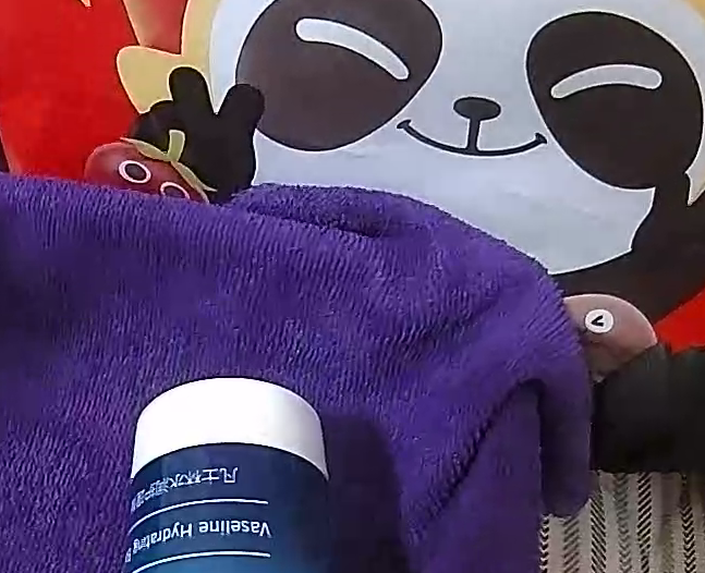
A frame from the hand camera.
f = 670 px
### I'd like the distance from the camera to point column 604, row 290. Report lengths in cm.
Looks like 15.6 cm.

### I'd like the distance from the camera to point column 607, row 393. Report lengths in cm.
Looks like 15.8 cm.

### I'd like the distance from the camera to point column 426, row 401. Report lengths in cm.
Looks like 13.5 cm.

